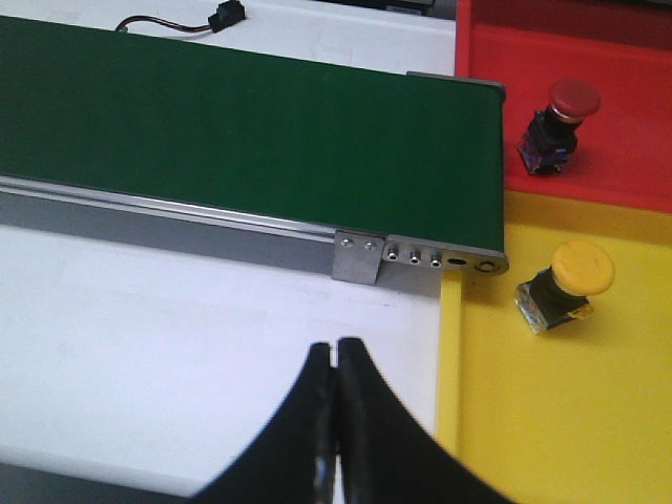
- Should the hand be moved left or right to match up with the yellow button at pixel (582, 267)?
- For the yellow button at pixel (582, 267), it's right.
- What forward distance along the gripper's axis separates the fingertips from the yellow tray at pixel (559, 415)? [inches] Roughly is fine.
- 7 in along the approach axis.
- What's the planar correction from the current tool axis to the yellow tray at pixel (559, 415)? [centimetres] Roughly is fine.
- Move 15 cm right and 16 cm down.
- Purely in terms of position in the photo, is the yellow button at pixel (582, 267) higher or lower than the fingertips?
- The yellow button at pixel (582, 267) is higher in the photo.
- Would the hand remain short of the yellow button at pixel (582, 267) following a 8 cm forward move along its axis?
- Yes
